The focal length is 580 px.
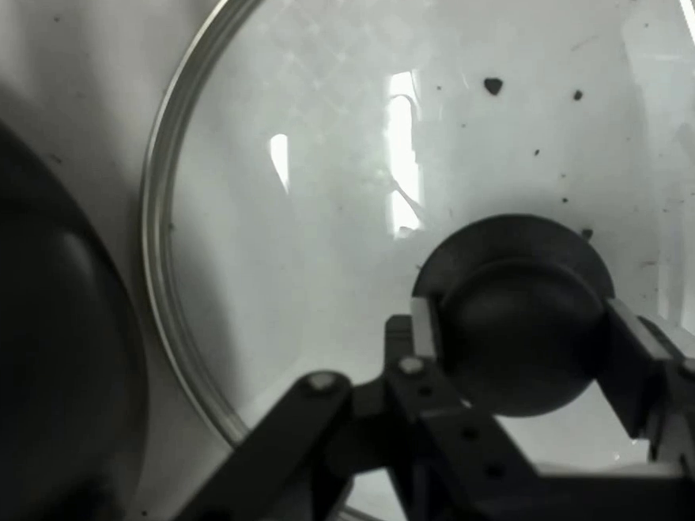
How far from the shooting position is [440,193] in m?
0.191

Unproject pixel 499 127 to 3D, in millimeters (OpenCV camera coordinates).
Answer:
(48, -42, 181)

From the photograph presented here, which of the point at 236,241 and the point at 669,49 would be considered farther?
the point at 236,241

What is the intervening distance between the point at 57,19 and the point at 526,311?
17.4 centimetres

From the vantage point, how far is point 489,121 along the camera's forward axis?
18.1cm

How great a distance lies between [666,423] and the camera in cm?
11.6

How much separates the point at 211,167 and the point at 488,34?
10.0 cm

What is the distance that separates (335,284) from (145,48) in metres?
0.099

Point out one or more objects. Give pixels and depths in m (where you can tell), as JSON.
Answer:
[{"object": "pot", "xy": [2, 301], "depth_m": 0.155}, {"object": "glass lid", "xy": [311, 246]}]

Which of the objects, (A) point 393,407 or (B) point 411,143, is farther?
(B) point 411,143

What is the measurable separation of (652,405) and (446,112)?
105 millimetres

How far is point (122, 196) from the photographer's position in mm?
216

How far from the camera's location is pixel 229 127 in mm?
197

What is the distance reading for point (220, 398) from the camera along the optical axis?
0.231 metres

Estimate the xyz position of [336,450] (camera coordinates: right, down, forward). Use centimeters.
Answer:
(-0.2, 3.6, 11.1)

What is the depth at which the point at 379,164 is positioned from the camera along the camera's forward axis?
0.192 meters

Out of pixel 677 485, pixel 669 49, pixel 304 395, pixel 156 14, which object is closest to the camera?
pixel 677 485

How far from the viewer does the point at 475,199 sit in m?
0.189
